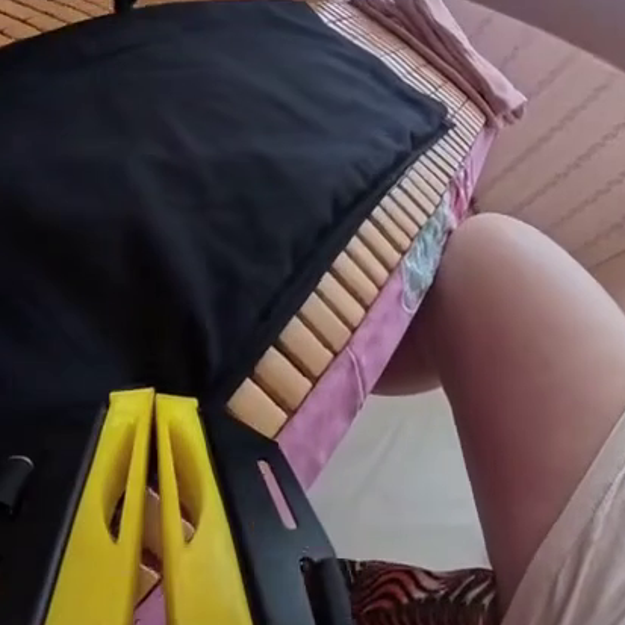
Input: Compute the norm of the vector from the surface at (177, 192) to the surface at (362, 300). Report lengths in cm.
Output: It's about 15.6 cm.
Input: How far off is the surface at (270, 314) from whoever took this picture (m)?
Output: Depth: 0.262 m.
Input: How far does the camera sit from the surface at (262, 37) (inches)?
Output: The surface at (262, 37) sits about 18.6 in away.
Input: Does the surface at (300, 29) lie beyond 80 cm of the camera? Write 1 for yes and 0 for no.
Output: 0
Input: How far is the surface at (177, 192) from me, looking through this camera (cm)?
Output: It's 26.3 cm away.
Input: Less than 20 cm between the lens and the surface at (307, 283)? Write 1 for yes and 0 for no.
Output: 0
